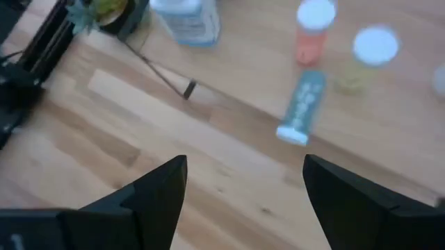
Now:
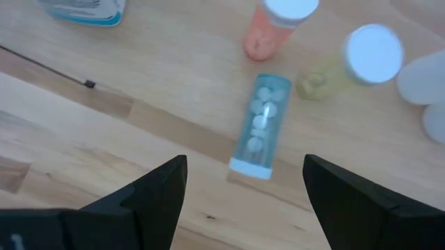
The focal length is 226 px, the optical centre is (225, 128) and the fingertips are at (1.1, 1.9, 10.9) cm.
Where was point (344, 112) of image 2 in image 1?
[380, 104]
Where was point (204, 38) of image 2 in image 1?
[267, 53]
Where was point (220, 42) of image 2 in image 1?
[278, 55]
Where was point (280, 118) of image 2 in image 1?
[317, 105]
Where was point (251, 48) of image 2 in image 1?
[300, 57]
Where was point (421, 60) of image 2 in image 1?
out of view
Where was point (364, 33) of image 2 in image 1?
[367, 33]
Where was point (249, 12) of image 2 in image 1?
[293, 29]
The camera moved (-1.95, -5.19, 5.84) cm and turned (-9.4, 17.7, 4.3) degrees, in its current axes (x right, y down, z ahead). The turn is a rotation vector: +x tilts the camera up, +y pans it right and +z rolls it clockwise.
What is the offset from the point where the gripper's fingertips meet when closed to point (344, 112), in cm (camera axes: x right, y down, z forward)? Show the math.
In image 1: (380, 104)
Lens distortion: small
Without the rotation = (380, 104) rotated by (9.4, -17.7, -4.3) degrees = (293, 63)
Parallax in x = 293 - 344 = -51 px
Pixels from centre = 293 - 225 = 68 px
Depth = (focal length · move right - pixels from centre · move ahead) / parallax = (226 · (-1.95) - 68 · 5.84) / (-51) = (-440.7 - 397.12) / (-51) = -837.82 / (-51) = 16.4 cm
Right of the camera = (x - centre x) · depth / focal length = (344 - 225) · 16.4 / 226 = 8.6 cm
Down from the camera = (y - centre y) · depth / focal length = (112 - 128) · 16.4 / 226 = -1.2 cm
Offset = (right, down, depth) - fingertips = (8.6, -1.2, 16.4) - (1.1, 1.9, 10.9) = (7.5, -3.1, 5.5) cm
Between the fingers? no
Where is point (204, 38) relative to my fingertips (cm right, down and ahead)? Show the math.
In image 1: (267, 53)
Lens distortion: small
Without the rotation = (267, 53) rotated by (9.4, -17.7, -4.3) degrees = (189, 9)
Parallax in y = 9 - 38 = -29 px
Pixels from centre = 9 - 128 = -119 px
Depth = (focal length · move down - pixels from centre · move ahead) / parallax = (226 · (-5.19) - (-119) · 5.84) / (-29) = (-1172.94 - (-694.96)) / (-29) = -477.98 / (-29) = 16.5 cm
Right of the camera = (x - centre x) · depth / focal length = (204 - 225) · 16.5 / 226 = -1.5 cm
Down from the camera = (y - centre y) · depth / focal length = (38 - 128) · 16.5 / 226 = -6.6 cm
Offset = (right, down, depth) - fingertips = (-1.5, -6.6, 16.5) - (1.1, 1.9, 10.9) = (-2.6, -8.5, 5.6) cm
Between the fingers? no
